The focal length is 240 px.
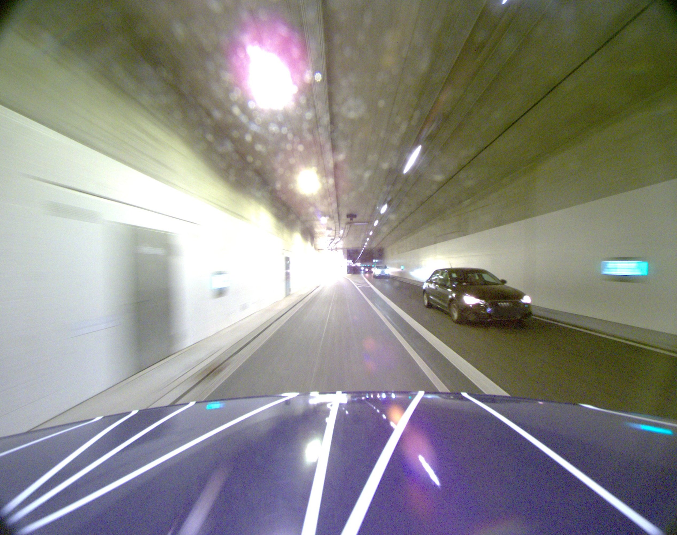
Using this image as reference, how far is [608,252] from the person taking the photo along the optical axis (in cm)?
583

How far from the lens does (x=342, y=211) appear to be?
15051 mm

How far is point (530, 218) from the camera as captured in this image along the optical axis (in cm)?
834

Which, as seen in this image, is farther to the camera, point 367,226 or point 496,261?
point 367,226

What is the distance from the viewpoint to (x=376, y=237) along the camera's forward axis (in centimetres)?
2847

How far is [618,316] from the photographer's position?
561 centimetres

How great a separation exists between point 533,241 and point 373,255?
70916mm

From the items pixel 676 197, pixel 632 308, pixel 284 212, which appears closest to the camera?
pixel 676 197

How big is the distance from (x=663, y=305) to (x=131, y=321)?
9.53 metres

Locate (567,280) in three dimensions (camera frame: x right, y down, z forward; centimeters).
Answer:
(658, 38, 697)

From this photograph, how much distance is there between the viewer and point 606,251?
5.87m

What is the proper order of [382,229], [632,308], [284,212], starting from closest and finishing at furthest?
[632,308], [284,212], [382,229]

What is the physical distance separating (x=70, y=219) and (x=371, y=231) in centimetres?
2170

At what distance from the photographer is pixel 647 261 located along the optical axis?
507 cm

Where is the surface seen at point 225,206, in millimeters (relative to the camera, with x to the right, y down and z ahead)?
(-2980, -1600, 6466)

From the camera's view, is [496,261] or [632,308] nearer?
[632,308]

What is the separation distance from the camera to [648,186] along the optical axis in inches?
199

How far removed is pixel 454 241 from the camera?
14660mm

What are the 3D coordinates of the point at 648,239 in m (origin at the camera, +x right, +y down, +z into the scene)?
(6.47, -0.58, 5.06)

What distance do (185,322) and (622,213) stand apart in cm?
979

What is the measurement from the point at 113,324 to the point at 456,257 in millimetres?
15018

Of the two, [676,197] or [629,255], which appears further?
[629,255]

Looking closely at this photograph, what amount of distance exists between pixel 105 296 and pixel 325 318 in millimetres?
5745
